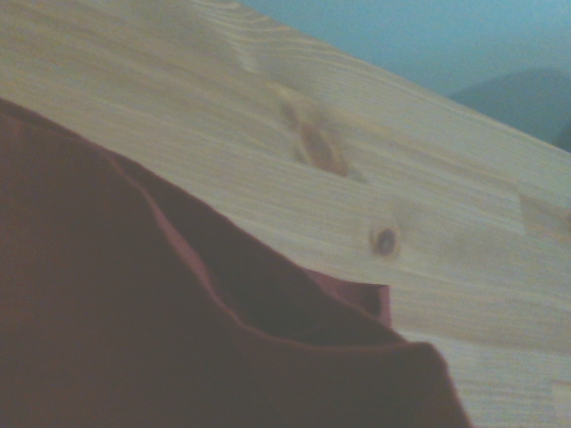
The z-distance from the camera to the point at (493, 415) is 13.9 inches.
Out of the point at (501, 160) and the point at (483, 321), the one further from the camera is the point at (501, 160).
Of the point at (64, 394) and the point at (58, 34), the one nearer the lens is the point at (64, 394).
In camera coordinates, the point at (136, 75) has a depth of 12.0 inches.
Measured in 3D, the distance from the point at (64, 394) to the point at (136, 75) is 5.8 inches.
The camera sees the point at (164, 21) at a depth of 12.9 inches.
